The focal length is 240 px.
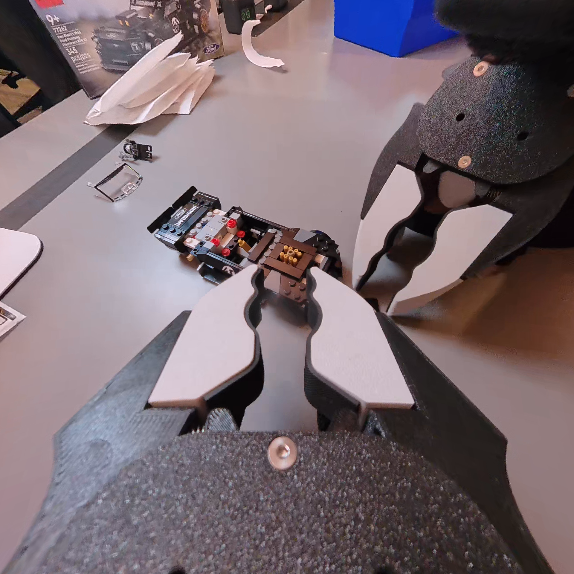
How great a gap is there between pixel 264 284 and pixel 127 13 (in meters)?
0.507

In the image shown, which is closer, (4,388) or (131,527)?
(131,527)

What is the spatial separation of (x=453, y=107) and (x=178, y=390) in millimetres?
183

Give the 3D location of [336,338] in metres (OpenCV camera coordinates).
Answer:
(0.017, 0.017, 0.082)

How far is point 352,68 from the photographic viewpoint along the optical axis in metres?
0.430

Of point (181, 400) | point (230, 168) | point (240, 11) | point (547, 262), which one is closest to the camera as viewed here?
point (181, 400)

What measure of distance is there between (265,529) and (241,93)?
1.691ft

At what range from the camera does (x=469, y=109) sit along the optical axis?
4.94 inches

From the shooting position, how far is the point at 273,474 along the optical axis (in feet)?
0.151

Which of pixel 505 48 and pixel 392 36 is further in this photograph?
pixel 392 36

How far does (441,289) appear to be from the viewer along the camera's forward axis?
15.2 cm

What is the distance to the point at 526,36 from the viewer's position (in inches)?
2.50

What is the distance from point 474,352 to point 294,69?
20.97 inches

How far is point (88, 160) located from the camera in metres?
0.323

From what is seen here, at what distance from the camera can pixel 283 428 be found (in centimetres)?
15.7

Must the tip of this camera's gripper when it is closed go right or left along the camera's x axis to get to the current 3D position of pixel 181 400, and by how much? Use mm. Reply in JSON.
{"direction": "left", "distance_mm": 26}

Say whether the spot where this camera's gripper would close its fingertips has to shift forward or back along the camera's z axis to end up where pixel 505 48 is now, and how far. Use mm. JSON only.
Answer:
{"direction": "back", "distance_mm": 67}

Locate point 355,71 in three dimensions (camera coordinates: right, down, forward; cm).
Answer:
(12.0, -37.8, 42.3)

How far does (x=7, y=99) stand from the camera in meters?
1.695

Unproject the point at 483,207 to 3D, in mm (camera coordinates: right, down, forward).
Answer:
(107, -43, 132)

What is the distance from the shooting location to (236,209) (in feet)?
0.736

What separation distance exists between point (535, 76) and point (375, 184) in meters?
0.081

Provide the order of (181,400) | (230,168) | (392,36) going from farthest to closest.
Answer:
(392,36)
(230,168)
(181,400)

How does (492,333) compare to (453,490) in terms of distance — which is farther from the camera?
(492,333)

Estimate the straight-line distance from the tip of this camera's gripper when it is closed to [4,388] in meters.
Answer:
0.226

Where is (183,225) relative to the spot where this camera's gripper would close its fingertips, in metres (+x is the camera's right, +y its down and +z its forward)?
(-0.092, -0.046, 0.074)

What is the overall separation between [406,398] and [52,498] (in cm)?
7.9
